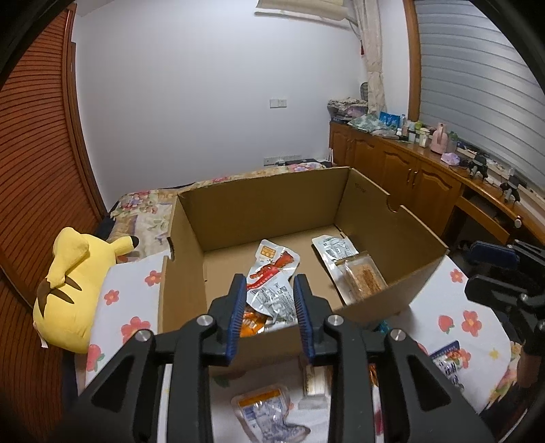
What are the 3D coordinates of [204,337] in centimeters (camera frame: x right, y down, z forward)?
(-2.5, 4.3, 7.0)

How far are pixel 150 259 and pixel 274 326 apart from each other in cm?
27.6

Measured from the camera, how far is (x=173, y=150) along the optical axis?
5.657ft

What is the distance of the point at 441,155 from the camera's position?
1084mm

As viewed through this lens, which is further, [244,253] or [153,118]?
[153,118]

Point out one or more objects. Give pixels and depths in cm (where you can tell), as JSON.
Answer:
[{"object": "silver pouch", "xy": [272, 289], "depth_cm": 26.9}, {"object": "cardboard box", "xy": [259, 204], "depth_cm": 34.5}, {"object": "white packet", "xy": [336, 248], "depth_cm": 33.7}, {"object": "orange packet", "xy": [250, 322], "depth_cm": 24.0}, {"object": "clear-wrapped biscuit bar", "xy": [360, 279]}, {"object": "yellow plush", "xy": [67, 289]}]

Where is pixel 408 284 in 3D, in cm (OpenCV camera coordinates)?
(13.9, 5.9, 17.2)

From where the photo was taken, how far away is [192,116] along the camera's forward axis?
5.277ft

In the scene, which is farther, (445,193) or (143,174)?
(143,174)

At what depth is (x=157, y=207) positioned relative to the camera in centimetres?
105.0

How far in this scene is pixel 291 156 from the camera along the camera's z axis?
7.028ft

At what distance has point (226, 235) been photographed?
0.36 m

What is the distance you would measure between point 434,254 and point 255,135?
1.97m

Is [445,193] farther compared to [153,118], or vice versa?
[153,118]

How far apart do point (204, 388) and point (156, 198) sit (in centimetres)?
126.9

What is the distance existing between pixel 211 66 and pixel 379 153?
1.62m

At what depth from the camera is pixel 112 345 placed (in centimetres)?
20.5

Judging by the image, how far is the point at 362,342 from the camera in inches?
2.45
